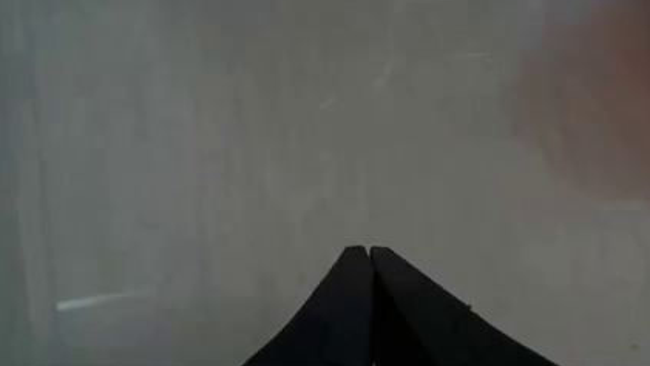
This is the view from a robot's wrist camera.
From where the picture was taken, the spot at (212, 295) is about 17.3 cm away.
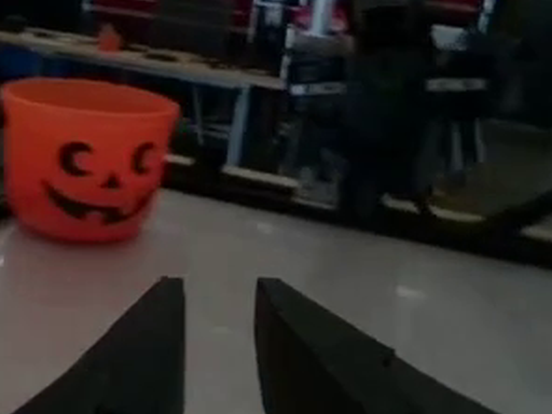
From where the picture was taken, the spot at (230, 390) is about 39.8 cm away.
